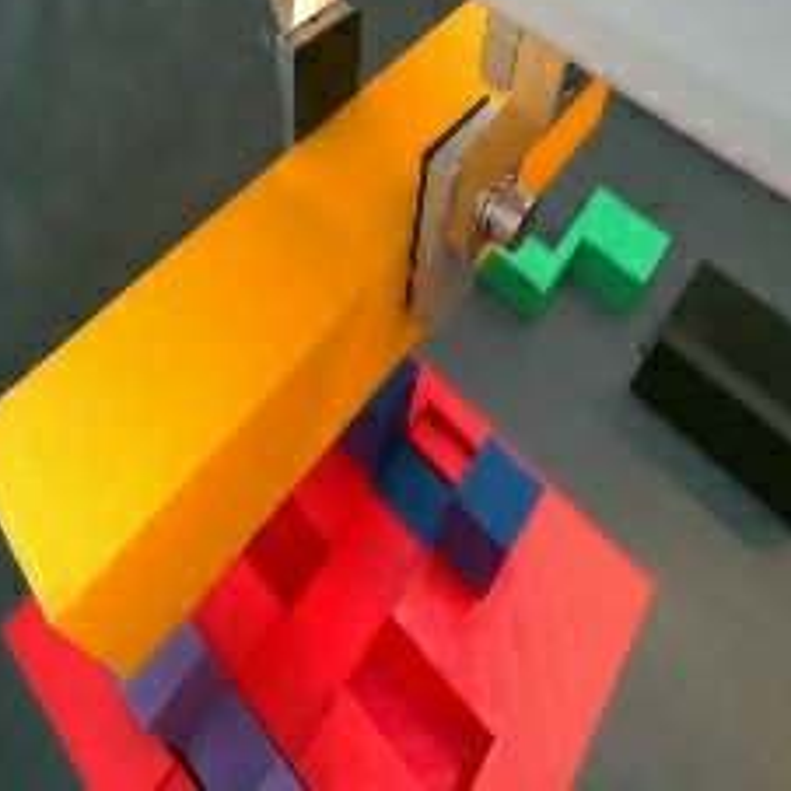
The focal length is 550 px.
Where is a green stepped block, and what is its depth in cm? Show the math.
Pixel: (614, 246)
Opposite edges: (517, 309), (657, 224)
Size in pixels = sqrt((657 - 517)**2 + (309 - 224)**2) = 164 px
Real size ~ 11.9 cm
Distance from the camera = focal length * real size / size in pixels = 550 * 11.9 / 164 = 39.9 cm
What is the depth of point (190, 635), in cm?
21.1
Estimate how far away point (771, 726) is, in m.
0.296
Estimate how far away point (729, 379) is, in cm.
38.3
